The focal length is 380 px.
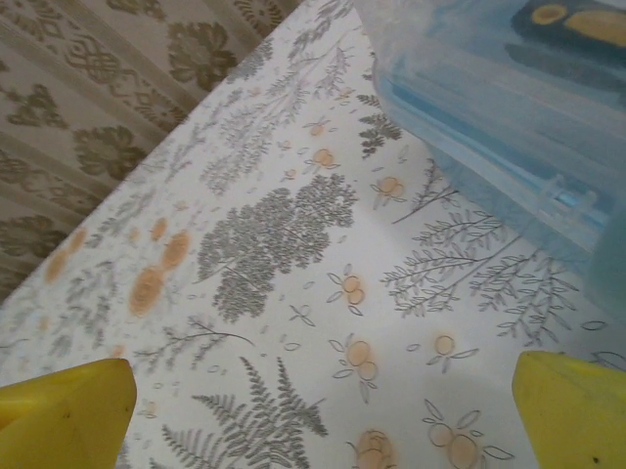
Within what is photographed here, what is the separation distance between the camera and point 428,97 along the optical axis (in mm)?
130

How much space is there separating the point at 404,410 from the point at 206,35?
35.9 cm

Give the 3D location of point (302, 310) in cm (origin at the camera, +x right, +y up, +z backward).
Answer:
(-0.8, -4.3, -21.9)

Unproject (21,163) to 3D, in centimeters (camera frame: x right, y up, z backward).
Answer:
(-28.9, 7.0, -36.8)

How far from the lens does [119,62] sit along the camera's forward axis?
0.34m

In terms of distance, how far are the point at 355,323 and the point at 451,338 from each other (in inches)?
1.93

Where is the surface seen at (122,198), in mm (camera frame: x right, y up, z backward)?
(-199, 37, -389)

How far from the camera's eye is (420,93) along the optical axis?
0.13 meters

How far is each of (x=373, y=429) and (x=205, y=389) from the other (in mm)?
113

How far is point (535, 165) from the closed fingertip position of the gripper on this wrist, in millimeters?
80

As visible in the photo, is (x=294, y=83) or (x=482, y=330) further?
(x=294, y=83)

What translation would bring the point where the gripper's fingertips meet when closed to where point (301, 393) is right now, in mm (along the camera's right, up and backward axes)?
(-9, -49, -106)

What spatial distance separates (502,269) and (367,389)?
8.4 centimetres

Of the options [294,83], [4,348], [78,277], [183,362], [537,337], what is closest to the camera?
[537,337]

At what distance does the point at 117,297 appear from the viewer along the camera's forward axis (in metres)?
0.33

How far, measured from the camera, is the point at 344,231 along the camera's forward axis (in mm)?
225

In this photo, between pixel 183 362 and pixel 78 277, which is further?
pixel 78 277

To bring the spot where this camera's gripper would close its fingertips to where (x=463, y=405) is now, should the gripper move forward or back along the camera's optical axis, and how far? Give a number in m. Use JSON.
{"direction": "forward", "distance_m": 0.064}

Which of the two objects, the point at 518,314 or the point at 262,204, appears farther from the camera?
the point at 262,204

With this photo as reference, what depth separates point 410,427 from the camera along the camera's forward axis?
166 mm

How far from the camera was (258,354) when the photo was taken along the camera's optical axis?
0.22 metres

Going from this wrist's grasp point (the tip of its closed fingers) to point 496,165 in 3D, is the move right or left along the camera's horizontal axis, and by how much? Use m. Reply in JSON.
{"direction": "right", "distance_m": 0.051}

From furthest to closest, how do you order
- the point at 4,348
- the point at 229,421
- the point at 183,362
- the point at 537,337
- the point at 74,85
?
the point at 4,348, the point at 74,85, the point at 183,362, the point at 229,421, the point at 537,337

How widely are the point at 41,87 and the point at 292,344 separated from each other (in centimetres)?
32.1

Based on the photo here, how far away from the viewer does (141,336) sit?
0.29 m

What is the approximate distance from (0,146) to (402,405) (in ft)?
1.35

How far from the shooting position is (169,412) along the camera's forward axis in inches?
9.58
